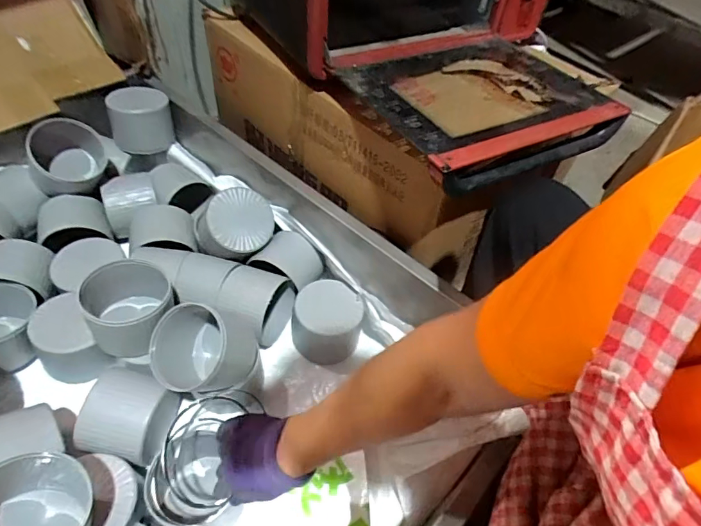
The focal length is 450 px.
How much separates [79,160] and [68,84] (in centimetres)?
15.1

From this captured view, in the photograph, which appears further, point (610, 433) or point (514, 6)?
point (514, 6)

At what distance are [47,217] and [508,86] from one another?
731mm

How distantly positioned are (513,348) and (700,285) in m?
0.11

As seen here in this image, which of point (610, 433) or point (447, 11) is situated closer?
point (610, 433)

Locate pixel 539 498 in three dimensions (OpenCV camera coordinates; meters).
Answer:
(0.159, 0.199, 0.380)

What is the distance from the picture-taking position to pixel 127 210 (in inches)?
28.97

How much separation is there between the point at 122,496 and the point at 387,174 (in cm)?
49.3

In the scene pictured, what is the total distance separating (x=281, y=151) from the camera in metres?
0.79

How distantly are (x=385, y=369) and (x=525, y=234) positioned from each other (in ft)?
0.67

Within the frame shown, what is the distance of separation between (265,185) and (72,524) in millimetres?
516

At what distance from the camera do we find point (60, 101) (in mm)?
773

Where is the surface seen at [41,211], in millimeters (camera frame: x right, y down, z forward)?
(-488, -82, 712)

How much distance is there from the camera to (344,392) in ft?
1.22

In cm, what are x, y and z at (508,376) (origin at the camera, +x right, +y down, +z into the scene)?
(9.3, 6.7, 26.7)

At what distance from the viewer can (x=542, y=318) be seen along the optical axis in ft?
0.80

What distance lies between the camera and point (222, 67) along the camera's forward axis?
793 mm

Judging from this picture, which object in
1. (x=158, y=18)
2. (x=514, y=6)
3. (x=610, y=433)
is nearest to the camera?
(x=610, y=433)

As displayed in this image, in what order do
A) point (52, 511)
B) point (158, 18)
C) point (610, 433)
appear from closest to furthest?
point (610, 433) < point (52, 511) < point (158, 18)

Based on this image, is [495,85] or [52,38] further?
[52,38]

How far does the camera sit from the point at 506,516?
38.3 centimetres

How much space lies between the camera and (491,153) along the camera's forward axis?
508mm

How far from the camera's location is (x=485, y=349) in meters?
0.28
